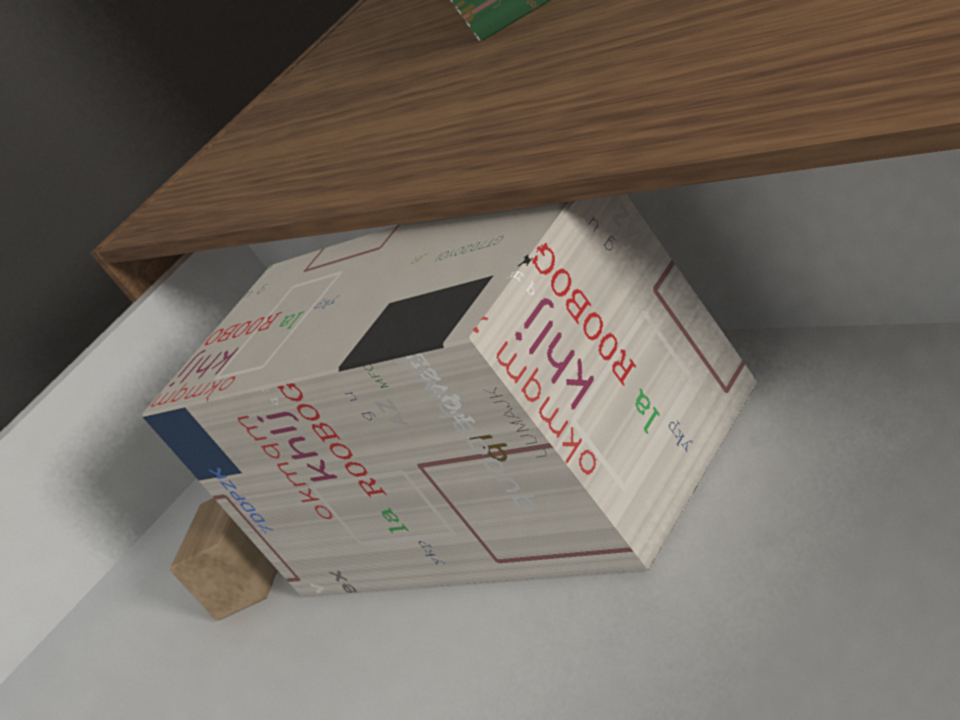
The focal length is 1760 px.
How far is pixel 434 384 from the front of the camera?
15.23 inches

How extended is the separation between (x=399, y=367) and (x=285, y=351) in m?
0.054

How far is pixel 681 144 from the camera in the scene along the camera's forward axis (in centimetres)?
36.0

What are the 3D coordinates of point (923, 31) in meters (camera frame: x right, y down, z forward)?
(0.083, -0.062, 0.331)

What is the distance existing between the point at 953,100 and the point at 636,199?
152mm

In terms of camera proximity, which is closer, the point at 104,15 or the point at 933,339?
the point at 933,339

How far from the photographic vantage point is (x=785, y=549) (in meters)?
0.371

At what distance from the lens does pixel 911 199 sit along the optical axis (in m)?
0.379

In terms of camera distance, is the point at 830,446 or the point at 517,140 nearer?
the point at 830,446

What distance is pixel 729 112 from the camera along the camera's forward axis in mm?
358

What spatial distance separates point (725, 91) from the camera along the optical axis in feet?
1.208

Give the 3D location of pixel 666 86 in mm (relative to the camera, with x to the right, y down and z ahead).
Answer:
(42, -61, 392)

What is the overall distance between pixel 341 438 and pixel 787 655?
0.128 meters

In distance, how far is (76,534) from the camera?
1.939ft

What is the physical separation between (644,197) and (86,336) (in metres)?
0.450

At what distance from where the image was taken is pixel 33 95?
0.797 m

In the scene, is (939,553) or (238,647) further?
(238,647)
